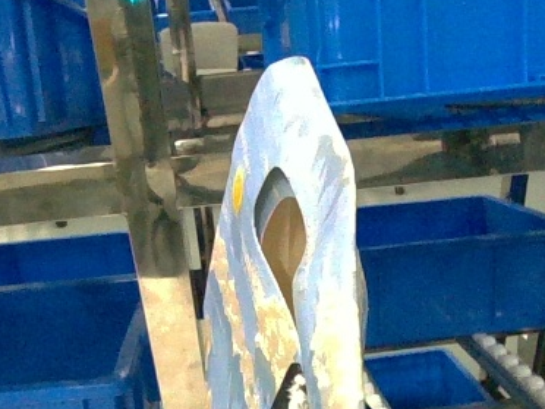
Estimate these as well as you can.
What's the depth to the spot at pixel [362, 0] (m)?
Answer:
Approx. 0.372 m
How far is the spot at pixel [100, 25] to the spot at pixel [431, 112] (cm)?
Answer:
Approx. 21.9 cm
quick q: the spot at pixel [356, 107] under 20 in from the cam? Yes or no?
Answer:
Yes
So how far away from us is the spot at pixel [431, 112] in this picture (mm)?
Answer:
Approx. 404 mm
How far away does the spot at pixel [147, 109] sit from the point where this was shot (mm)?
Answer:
Approx. 373 mm
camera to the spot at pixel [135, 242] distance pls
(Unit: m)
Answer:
Approx. 0.410 m
